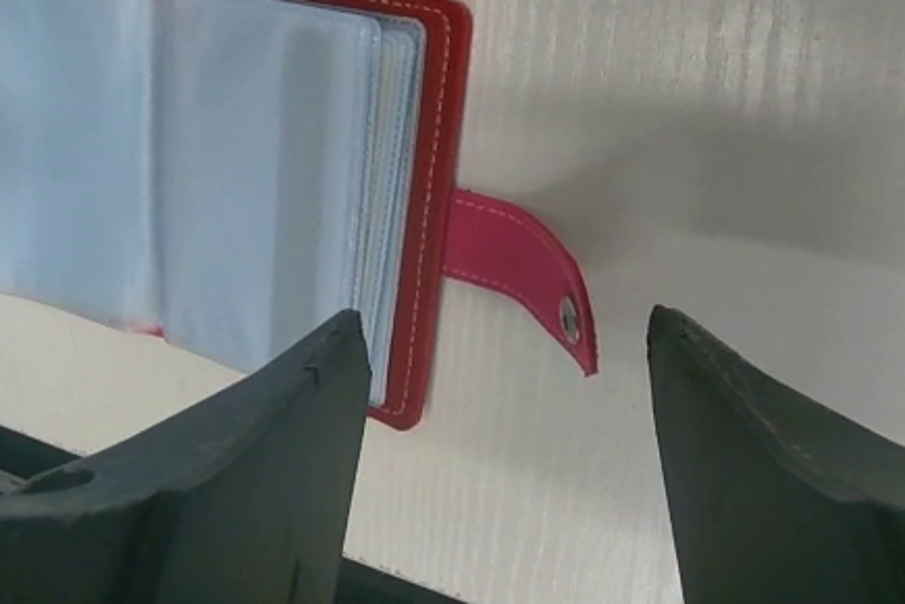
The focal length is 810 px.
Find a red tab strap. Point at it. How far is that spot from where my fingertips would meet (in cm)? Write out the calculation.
Where the fingertips would meet: pixel (508, 327), depth: about 14.9 cm
Red tab strap: pixel (502, 250), depth: about 18.2 cm
Ahead = object depth - fingertip depth = 18.2 - 14.9 = 3.3 cm
Right of the fingertips: about -0.2 cm
Down from the fingertips: about -1.3 cm
Distance = sqrt(ahead^2 + right^2 + down^2) = sqrt(3.3^2 + (-0.2)^2 + (-1.3)^2) = 3.6 cm
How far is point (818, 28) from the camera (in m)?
0.148
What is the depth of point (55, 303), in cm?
22.9
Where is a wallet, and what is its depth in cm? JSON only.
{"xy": [215, 146], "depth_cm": 19.7}
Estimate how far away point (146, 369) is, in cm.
24.3
